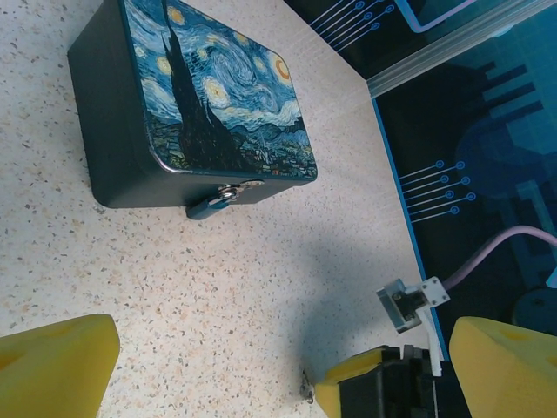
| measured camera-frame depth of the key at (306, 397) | 318 millimetres. |
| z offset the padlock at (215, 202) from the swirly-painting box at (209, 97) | 35 millimetres. |
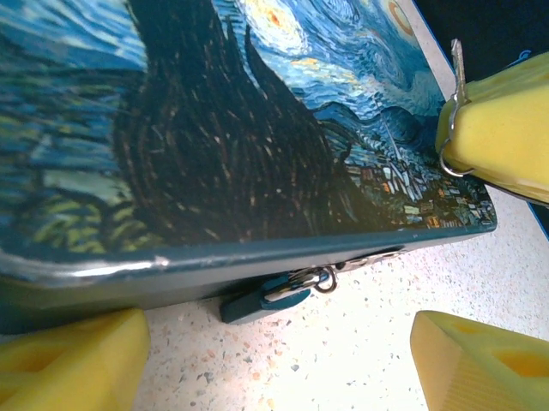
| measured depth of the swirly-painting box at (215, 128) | 63 millimetres. |
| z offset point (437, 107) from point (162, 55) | 71 millimetres. |
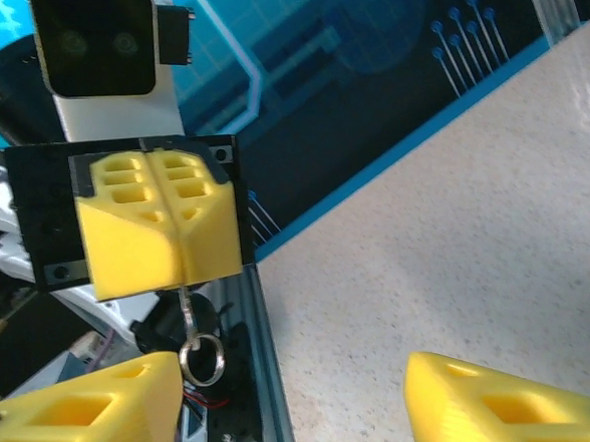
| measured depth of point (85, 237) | 117 millimetres. |
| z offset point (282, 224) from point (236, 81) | 115 millimetres. |
